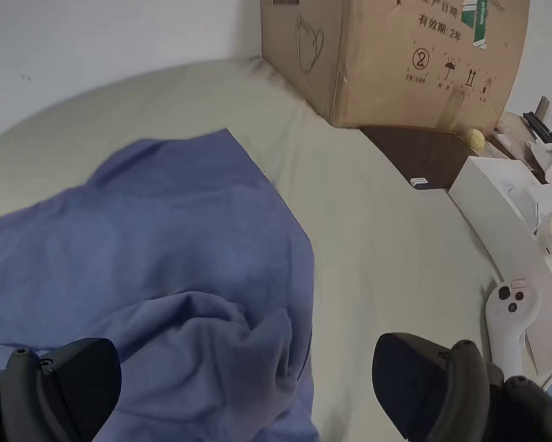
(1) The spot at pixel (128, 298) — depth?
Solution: Roughly 18 centimetres
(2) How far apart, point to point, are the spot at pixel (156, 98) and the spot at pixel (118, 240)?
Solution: Roughly 42 centimetres
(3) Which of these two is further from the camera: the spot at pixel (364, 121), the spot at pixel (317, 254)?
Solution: The spot at pixel (364, 121)
